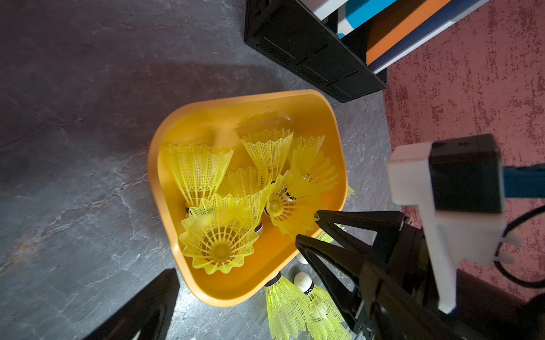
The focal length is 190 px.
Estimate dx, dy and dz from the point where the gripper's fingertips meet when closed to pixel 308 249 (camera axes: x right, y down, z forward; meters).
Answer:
(0.035, 0.018, 0.080)

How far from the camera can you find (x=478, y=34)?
453mm

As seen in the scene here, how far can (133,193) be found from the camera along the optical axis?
0.176m

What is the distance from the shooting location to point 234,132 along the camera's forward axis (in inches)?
9.49

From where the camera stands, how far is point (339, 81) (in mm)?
338

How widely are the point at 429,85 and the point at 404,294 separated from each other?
26.37 inches

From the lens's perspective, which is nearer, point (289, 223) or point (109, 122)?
point (109, 122)

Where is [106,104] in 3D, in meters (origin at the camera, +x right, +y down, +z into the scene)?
(-0.143, -0.052, 0.167)

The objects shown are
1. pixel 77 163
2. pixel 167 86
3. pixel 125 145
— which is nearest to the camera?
pixel 77 163

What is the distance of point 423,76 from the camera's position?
0.544 m

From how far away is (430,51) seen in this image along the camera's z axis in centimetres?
51.9

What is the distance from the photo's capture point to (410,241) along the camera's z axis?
15.6 centimetres

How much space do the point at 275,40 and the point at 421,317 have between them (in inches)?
11.12

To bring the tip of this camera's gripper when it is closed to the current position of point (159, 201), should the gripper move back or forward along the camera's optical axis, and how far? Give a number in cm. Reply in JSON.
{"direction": "forward", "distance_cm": 3.6}

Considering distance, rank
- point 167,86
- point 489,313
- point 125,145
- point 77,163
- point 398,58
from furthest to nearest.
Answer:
point 398,58 → point 167,86 → point 125,145 → point 77,163 → point 489,313

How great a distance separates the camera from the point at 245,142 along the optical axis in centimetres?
22.6

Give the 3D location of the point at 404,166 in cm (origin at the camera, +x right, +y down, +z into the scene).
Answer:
(7.3, -0.1, 10.4)

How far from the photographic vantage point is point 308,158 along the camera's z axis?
0.813ft

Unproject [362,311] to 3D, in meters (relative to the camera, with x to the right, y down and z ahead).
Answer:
(0.068, 0.098, 0.140)

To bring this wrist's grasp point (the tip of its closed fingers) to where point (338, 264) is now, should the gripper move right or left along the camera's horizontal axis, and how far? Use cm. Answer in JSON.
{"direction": "right", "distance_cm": 5.6}

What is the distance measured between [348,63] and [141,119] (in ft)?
0.939

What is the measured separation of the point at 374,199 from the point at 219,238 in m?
0.446

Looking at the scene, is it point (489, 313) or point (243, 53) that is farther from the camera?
point (243, 53)

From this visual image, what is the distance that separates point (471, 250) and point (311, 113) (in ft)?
0.721

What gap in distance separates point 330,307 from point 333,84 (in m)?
0.350

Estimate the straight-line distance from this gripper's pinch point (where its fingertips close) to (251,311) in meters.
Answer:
0.198

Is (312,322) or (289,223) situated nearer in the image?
(289,223)
